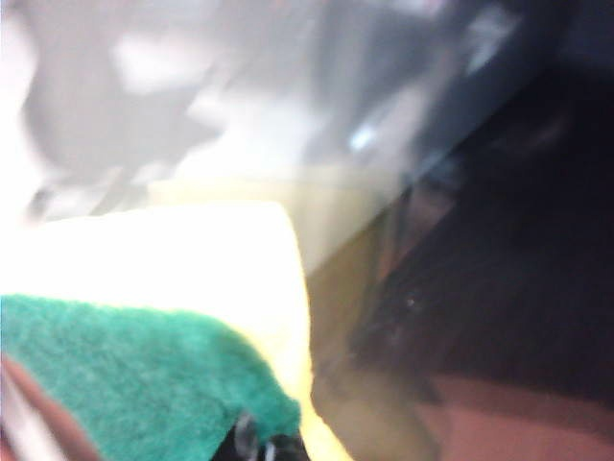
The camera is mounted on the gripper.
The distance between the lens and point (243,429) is 8.2 centimeters.
